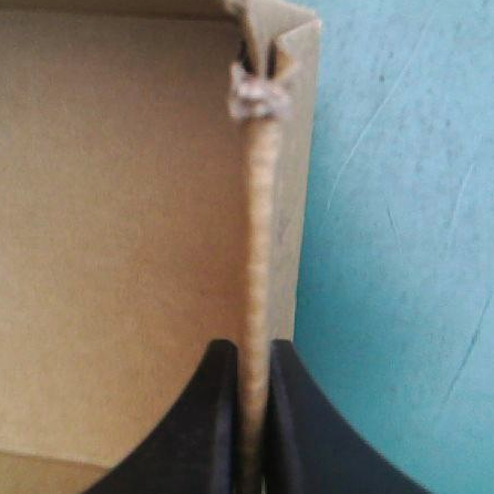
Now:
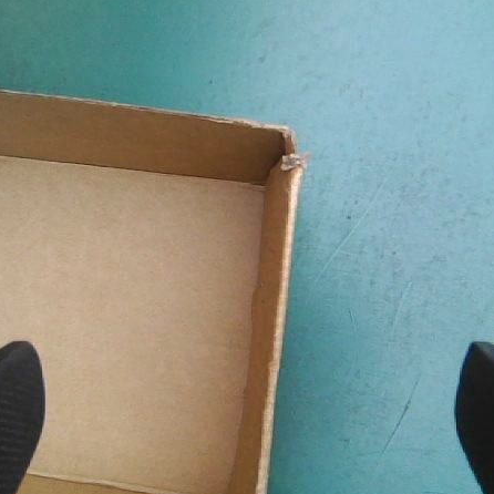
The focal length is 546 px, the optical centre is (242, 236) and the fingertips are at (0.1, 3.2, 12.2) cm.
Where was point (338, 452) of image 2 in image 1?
[382, 406]
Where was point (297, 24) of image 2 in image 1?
out of view
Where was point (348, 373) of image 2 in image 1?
[390, 298]
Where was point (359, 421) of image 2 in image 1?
[409, 362]
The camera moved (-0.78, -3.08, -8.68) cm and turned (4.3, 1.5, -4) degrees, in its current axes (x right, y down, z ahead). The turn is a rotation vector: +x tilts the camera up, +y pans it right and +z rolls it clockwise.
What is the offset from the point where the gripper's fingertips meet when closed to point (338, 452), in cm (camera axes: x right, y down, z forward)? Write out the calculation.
Same point in image 1: (382, 406)
Lens distortion: small
Corrected for the turn = (382, 406) rotated by (-4.3, -1.5, 4) degrees = (357, 460)
Shift in x = 357 - 338 = 19 px
Pixels from centre = 357 - 242 = 115 px
Depth = (focal length * move right - pixels from centre * move ahead) / shift = (546 * (-0.78) - 115 * (-8.68)) / 19 = (-425.88 - (-998.2)) / 19 = 572.32 / 19 = 30.1 cm
Right of the camera = (x - centre x) * depth / focal length = (338 - 242) * 30.1 / 546 = 5.3 cm
Down from the camera = (y - centre y) * depth / focal length = (452 - 236) * 30.1 / 546 = 11.9 cm
Offset = (right, down, depth) - fingertips = (5.3, 11.9, 30.1) - (0.1, 3.2, 12.2) = (5.2, 8.7, 17.9) cm
Is that point where the fingertips would close? no
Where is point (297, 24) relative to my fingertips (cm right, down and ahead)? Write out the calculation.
Same point in image 1: out of view, so can't triangulate
Estimated depth ~ 31.6 cm
Right of the camera = (x - centre x) * depth / focal length = (297 - 242) * 31.6 / 546 = 3.2 cm
Down from the camera = (y - centre y) * depth / focal length = (24 - 236) * 31.6 / 546 = -12.3 cm
Offset = (right, down, depth) - fingertips = (3.2, -12.3, 31.6) - (0.1, 3.2, 12.2) = (3.1, -15.5, 19.4) cm
Is that point where the fingertips would close? no
